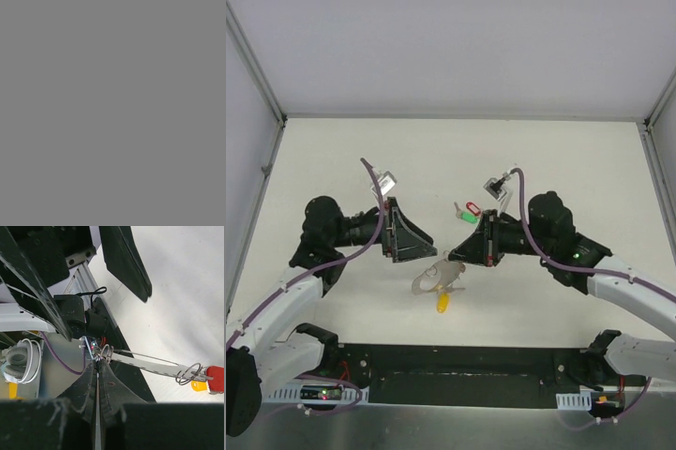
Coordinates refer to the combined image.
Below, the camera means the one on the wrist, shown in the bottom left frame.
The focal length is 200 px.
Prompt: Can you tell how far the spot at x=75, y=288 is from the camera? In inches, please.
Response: 27.7 in.

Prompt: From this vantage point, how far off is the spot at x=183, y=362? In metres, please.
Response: It's 0.344 m away.

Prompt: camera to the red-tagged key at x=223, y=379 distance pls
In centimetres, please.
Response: The depth is 27.5 cm.

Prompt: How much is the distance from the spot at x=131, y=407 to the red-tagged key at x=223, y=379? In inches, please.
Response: They're about 11.3 in apart.

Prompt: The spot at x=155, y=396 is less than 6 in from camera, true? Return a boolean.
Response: False

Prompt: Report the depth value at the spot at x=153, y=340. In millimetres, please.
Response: The depth is 399 mm.

